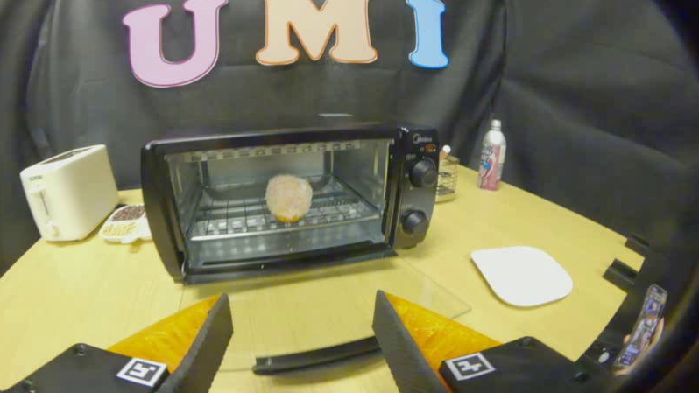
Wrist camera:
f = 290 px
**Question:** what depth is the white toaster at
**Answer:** around 30.8 centimetres

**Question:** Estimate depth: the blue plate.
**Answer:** This image doesn't seem to have a blue plate in it.

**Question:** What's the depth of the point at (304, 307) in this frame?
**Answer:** around 28.7 centimetres

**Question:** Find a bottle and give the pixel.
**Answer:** (491, 155)

